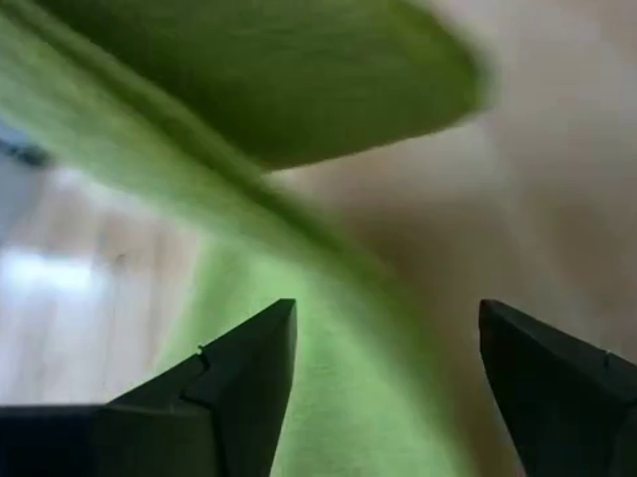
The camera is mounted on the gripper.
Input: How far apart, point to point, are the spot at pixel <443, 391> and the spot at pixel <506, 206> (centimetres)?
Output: 6.1 cm.
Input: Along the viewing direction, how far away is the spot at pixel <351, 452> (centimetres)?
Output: 13.1 cm.
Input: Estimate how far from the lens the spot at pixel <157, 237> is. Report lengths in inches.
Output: 10.9 in.
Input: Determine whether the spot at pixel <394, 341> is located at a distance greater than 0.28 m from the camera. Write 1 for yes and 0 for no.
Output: 0
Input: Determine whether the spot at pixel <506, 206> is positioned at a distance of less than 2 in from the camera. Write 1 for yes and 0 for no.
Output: 0
